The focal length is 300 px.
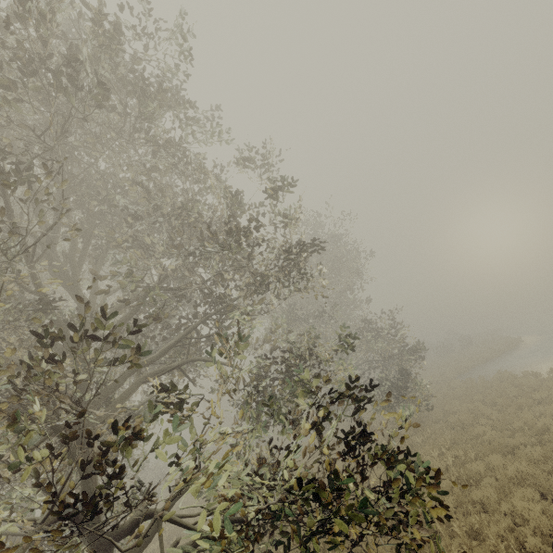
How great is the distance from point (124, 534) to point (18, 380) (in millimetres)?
3330

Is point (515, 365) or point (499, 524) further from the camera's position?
point (515, 365)

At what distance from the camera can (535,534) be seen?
678 centimetres

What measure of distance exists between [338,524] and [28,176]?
6.66 meters

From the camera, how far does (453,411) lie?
53.5 ft

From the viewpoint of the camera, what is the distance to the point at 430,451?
40.7 ft

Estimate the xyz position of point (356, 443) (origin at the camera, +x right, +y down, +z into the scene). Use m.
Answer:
(1.28, 2.69, 4.81)

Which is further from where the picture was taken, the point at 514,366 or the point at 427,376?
the point at 427,376

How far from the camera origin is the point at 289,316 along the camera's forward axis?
55.3 ft

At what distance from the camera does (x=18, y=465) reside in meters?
2.66

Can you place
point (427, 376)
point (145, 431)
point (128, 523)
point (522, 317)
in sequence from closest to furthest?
point (145, 431) → point (128, 523) → point (427, 376) → point (522, 317)

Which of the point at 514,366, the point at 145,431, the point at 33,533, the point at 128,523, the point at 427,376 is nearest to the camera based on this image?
the point at 145,431

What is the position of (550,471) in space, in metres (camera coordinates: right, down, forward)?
(7.43, 5.30, 8.18)

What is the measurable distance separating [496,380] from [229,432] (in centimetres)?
2173

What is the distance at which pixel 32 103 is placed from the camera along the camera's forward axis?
247 inches

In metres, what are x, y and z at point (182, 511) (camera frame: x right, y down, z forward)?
(-5.67, 14.01, 17.51)

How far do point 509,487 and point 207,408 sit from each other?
9338mm

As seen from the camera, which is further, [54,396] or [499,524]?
[499,524]

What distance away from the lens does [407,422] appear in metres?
4.78

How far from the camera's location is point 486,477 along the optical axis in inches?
380

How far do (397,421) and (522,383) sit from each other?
16228mm

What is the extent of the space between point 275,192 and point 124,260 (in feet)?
13.1
